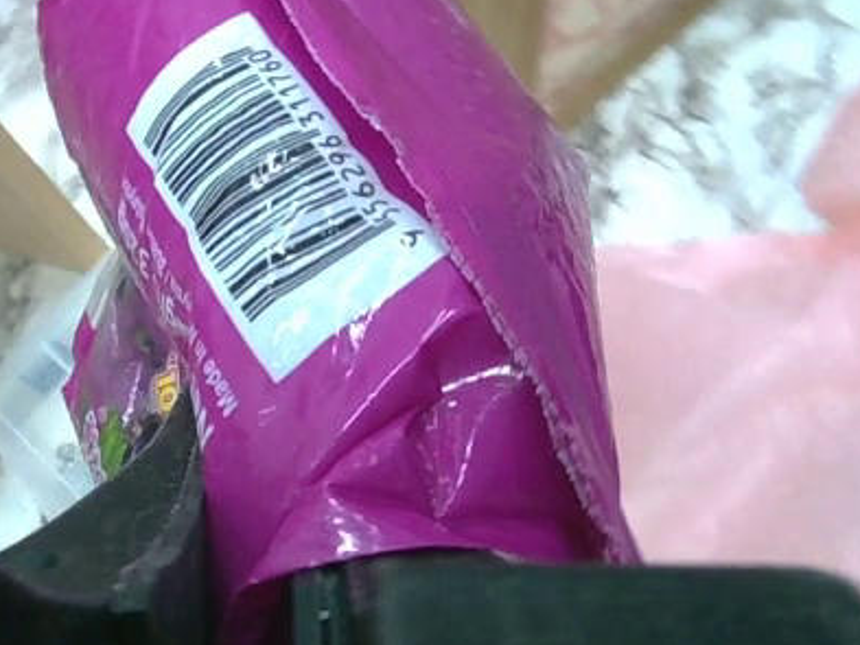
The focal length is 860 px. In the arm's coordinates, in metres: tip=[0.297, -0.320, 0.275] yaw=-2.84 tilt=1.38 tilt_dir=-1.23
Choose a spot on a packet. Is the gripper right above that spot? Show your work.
Packet: at (335, 267)
Spot straight below the gripper: (279, 406)
Error right in the picture: about 0.022 m
Error up in the picture: about -0.010 m (measured in the arm's xy plane; from this camera angle, the point appears above the landing spot)
Picture right, in the arm's axes = (cos(yaw), sin(yaw)) = (cos(-2.84), sin(-2.84)) = (-0.955, -0.297)
Picture up, in the arm's axes = (-sin(yaw), cos(yaw)) = (0.297, -0.955)
Move = error right * picture right + error up * picture up = 0.022 * (-0.955, -0.297) + (-0.010) * (0.297, -0.955) = (-0.024, 0.003) m
New position = tip + move = (0.297, -0.320) + (-0.024, 0.003) = (0.273, -0.317) m
Length of the move = sqrt((-0.024)^2 + 0.003^2) = 0.024 m
Lined up (within 0.02 m)? 0.024 >= 0.02, so no
